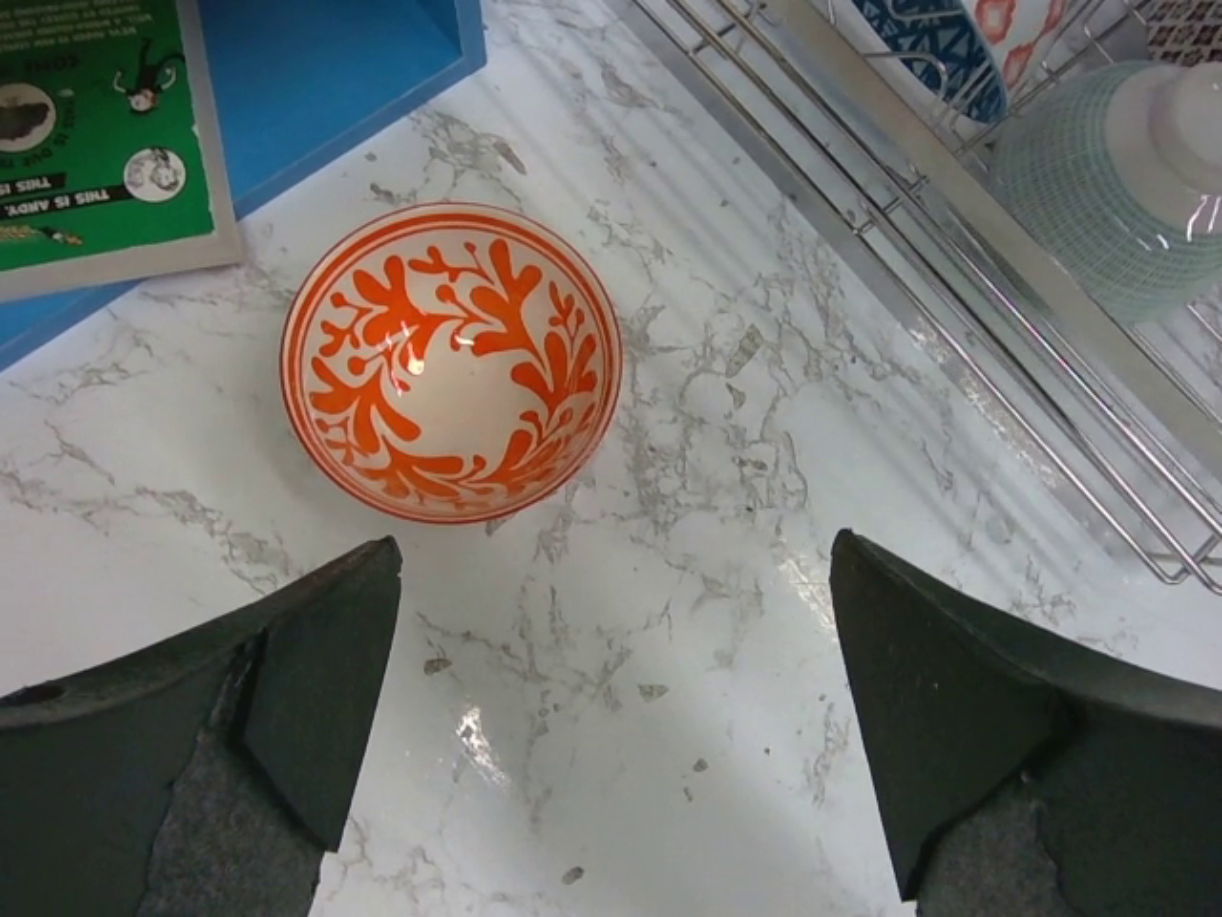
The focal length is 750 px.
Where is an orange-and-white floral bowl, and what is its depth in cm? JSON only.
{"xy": [451, 352], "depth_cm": 30.0}
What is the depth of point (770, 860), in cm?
28.8
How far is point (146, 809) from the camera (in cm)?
7.1
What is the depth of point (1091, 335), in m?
0.229
